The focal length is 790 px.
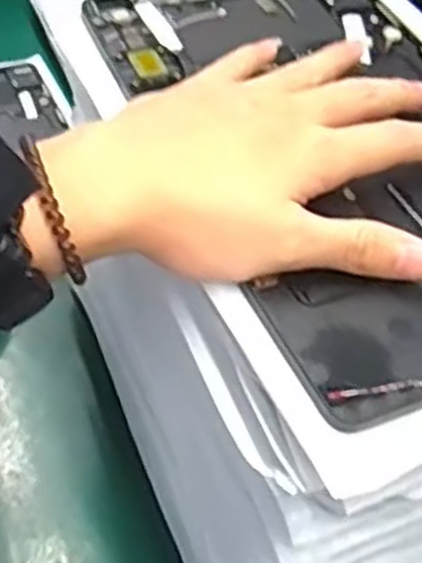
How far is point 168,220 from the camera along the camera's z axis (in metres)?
0.278

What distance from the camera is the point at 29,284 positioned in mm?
267

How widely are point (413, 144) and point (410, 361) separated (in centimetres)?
9.3

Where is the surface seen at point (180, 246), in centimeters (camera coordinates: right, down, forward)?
(-1.1, -1.3, 28.3)

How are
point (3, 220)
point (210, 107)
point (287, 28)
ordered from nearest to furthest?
point (3, 220), point (210, 107), point (287, 28)

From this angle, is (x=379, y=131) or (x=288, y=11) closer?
(x=379, y=131)

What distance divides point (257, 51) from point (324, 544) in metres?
0.219

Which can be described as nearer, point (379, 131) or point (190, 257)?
point (190, 257)

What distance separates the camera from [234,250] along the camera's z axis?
0.285m

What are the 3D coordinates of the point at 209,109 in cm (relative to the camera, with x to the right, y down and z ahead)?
(0.0, -6.8, 30.8)

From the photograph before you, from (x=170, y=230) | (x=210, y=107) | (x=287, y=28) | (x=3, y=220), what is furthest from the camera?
(x=287, y=28)

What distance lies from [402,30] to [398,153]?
0.137 metres

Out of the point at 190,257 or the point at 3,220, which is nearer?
the point at 3,220

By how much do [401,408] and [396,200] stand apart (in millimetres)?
105

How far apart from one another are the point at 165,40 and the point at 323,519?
9.11 inches

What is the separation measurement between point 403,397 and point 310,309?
0.045 m

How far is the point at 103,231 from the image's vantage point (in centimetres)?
27.2

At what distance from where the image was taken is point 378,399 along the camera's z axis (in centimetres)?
27.6

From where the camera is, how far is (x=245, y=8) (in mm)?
418

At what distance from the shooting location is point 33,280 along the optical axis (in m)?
0.271

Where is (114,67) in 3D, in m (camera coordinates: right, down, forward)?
(-0.046, -0.103, 0.373)

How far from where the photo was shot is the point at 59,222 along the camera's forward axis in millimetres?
263

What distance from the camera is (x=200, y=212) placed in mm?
279
